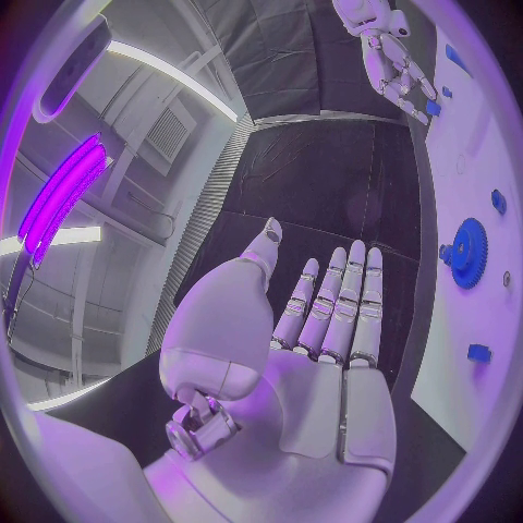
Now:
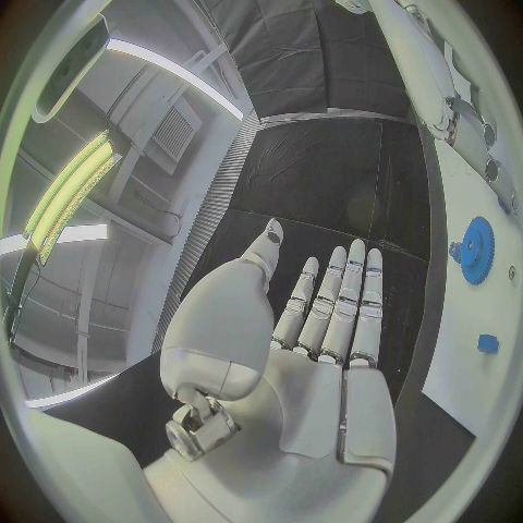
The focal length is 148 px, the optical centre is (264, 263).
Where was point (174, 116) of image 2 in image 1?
[168, 116]
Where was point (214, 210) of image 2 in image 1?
[207, 212]
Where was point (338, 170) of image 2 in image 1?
[331, 172]
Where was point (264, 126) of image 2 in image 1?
[257, 128]
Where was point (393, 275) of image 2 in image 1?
[386, 275]
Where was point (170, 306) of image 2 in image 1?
[163, 309]
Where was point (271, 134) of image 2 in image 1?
[265, 136]
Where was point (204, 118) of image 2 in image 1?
[198, 119]
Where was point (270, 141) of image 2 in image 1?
[264, 142]
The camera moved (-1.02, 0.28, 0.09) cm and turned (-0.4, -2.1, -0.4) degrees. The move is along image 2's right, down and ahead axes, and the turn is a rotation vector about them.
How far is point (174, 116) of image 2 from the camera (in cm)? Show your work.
In image 1: (168, 116)
Lens distortion: too large to triangulate
Depth by eye ≈ 134.7 cm
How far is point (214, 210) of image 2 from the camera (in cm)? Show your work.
In image 1: (207, 212)
Lens distortion: too large to triangulate
Depth by eye ≈ 124.5 cm
